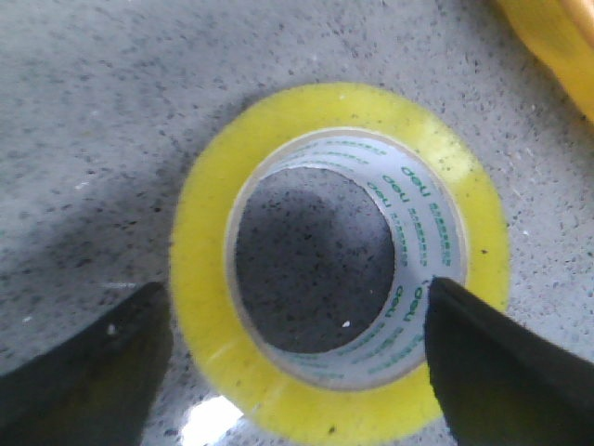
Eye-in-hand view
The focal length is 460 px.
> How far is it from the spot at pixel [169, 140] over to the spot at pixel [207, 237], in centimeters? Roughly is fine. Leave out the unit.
6
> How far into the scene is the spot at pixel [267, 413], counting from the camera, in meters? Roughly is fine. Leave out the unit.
0.13
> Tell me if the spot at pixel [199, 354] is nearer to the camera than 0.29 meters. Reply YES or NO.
YES
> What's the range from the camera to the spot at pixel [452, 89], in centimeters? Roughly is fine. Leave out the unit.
22
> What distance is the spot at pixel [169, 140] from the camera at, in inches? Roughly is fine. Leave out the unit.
7
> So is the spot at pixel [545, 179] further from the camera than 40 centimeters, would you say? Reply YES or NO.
NO
